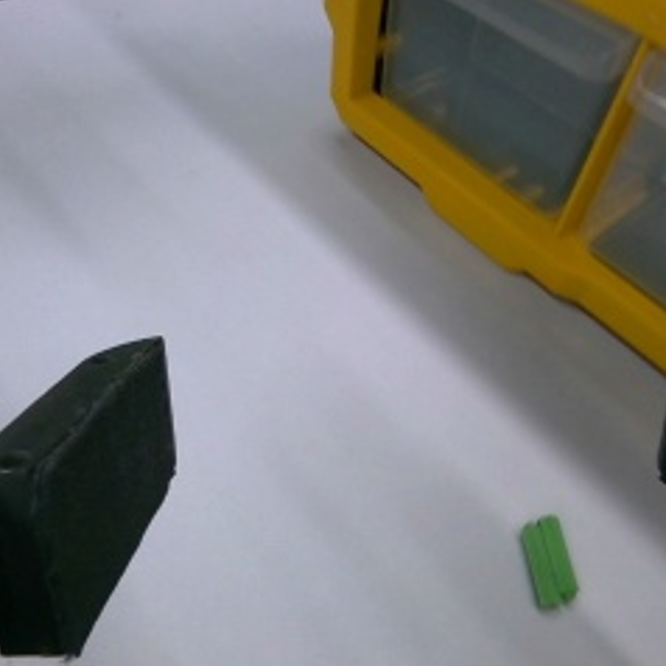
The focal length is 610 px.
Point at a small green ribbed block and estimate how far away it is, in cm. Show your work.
Pixel: (547, 563)
Edge pixels: (527, 569), (570, 556)
Span in the image = √((570 - 527)² + (569 - 556)²) = 45 px
Physical span ≈ 1.4 cm
Distance from the camera = focal length · physical span / span in the image = 610 · 1.4 / 45 = 19.0 cm
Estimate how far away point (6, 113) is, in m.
0.303
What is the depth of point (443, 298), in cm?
25.3
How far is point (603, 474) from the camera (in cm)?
21.0
